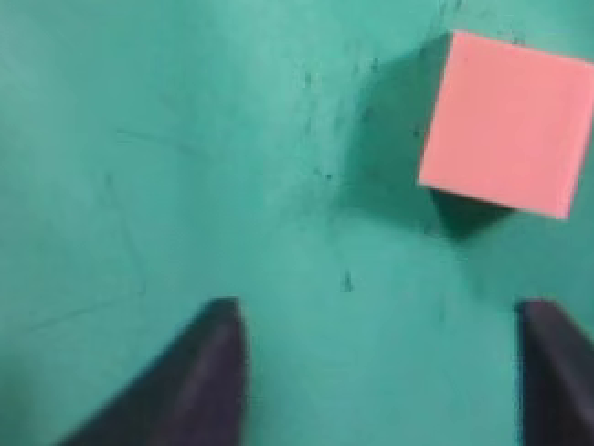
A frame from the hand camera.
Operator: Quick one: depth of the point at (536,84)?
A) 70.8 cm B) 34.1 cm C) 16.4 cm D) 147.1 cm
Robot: C)
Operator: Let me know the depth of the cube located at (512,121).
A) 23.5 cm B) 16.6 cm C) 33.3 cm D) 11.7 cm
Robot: B)
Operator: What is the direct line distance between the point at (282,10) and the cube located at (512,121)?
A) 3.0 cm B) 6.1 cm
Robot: B)
